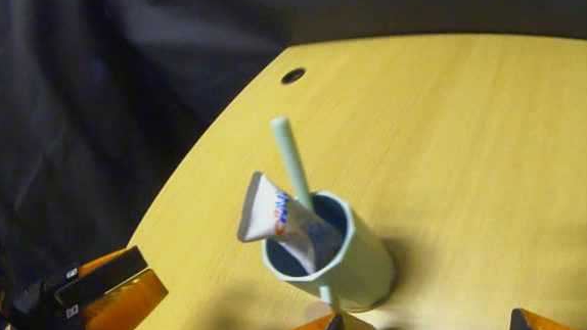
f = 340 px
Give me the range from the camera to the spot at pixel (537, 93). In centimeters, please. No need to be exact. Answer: 33 centimeters.
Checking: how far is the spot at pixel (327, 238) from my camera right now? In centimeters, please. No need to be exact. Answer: 22 centimeters.
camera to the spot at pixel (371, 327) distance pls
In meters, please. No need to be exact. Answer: 0.23 meters.
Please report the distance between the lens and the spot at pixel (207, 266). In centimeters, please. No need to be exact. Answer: 41 centimeters.
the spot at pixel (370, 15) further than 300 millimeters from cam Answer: Yep.
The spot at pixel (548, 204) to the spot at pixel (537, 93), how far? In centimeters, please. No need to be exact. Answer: 19 centimeters.
